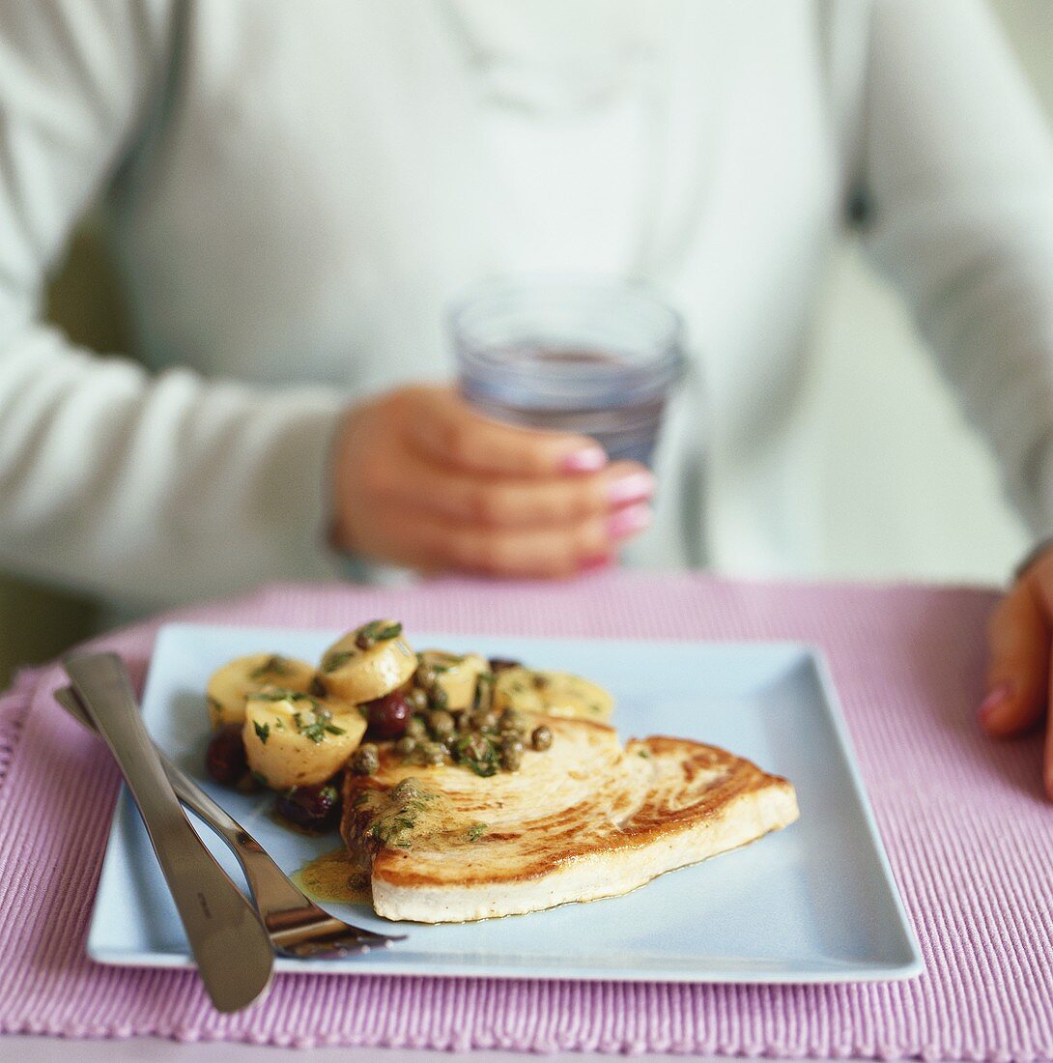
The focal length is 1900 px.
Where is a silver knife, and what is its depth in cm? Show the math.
Location: (179, 842)
Edge pixels: (86, 654), (252, 1001)
Apparent size = √((252 - 86)² + (1001 - 654)²) = 385 px
True size ≈ 11.8 cm
Distance = focal length · true size / apparent size = 1900 · 11.8 / 385 = 58.2 cm
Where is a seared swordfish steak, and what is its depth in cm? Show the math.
Location: (552, 821)
Edge pixels: (351, 850), (790, 790)
Apparent size = √((790 - 351)² + (850 - 790)²) = 443 px
True size ≈ 14.5 cm
Distance = focal length · true size / apparent size = 1900 · 14.5 / 443 = 62.2 cm
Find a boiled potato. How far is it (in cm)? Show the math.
Location: (298, 736)
Edge pixels: (241, 732), (360, 741)
Apparent size = √((360 - 241)² + (741 - 732)²) = 119 px
True size ≈ 4.0 cm
Distance = focal length · true size / apparent size = 1900 · 4.0 / 119 = 63.9 cm
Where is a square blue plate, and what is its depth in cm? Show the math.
Location: (630, 936)
Edge pixels: (120, 809), (879, 841)
Apparent size = √((879 - 120)² + (841 - 809)²) = 760 px
True size ≈ 24.5 cm
Distance = focal length · true size / apparent size = 1900 · 24.5 / 760 = 61.2 cm
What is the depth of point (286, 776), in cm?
62.9
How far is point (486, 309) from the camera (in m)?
0.913
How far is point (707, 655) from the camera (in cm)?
74.0
